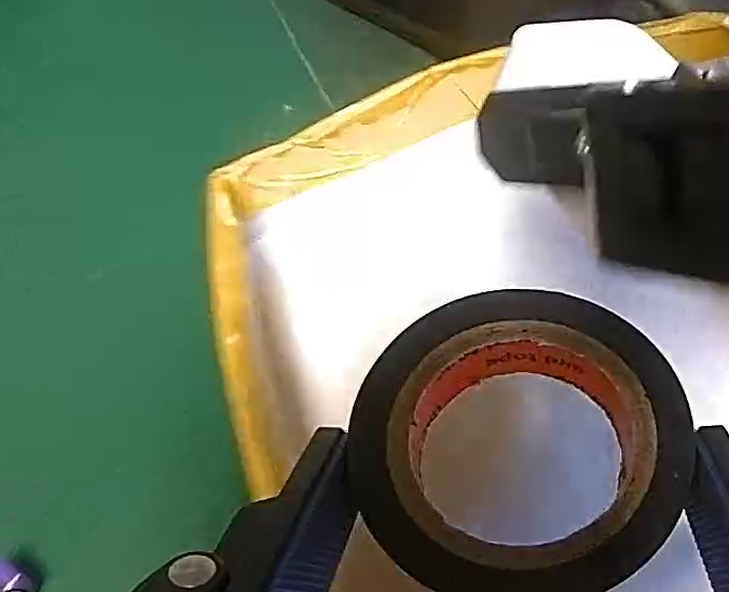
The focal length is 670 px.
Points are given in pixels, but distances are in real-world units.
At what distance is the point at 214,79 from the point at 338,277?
0.122 meters

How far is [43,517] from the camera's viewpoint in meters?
0.168

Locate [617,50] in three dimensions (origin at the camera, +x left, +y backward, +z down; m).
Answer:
(-0.046, -0.113, -0.047)

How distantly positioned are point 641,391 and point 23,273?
7.90 inches

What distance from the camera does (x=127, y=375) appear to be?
18.7 centimetres

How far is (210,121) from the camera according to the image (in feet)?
0.771

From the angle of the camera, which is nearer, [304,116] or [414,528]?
[414,528]

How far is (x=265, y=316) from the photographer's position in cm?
17.1

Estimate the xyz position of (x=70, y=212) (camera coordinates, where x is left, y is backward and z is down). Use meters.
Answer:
(0.107, -0.222, -0.028)

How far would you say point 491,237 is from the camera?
16.6 cm

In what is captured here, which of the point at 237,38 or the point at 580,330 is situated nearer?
the point at 580,330

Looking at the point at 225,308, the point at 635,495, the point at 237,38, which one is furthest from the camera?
the point at 237,38

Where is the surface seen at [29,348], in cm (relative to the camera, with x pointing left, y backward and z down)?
(11.0, -19.6, 1.7)

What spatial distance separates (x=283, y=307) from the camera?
0.171 m

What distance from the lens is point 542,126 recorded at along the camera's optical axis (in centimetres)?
11.0

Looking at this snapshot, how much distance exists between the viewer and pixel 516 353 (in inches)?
4.58

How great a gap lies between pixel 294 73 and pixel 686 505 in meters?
0.204

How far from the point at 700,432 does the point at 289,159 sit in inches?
4.70

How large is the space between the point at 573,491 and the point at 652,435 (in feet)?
0.182

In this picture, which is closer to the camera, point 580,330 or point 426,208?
point 580,330

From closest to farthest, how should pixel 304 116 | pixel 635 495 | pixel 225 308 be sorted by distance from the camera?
pixel 635 495 < pixel 225 308 < pixel 304 116

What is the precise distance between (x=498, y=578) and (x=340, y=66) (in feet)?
0.648

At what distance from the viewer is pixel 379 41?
24.6 cm
